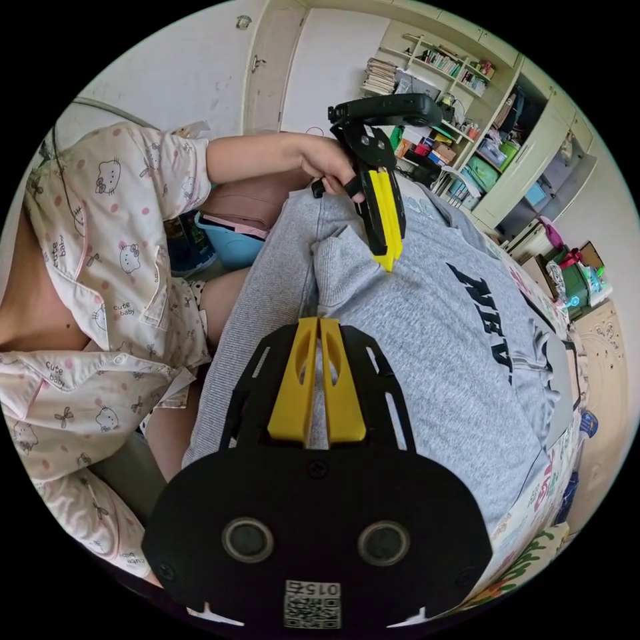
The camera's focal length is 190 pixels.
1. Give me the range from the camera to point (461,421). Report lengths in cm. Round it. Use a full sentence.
From the lens, point (461,421) is about 27 centimetres away.
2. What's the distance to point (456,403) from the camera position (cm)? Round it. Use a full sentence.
The estimated depth of point (456,403) from the camera is 29 centimetres.
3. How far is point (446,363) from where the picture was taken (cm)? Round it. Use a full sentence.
Looking through the camera, point (446,363) is about 32 centimetres away.
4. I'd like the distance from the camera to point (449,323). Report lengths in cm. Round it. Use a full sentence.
The range from the camera to point (449,323) is 36 centimetres.
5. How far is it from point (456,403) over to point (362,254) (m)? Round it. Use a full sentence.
Taking depth into account, point (456,403) and point (362,254) are 0.34 metres apart.
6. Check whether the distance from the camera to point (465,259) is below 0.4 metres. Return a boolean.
false
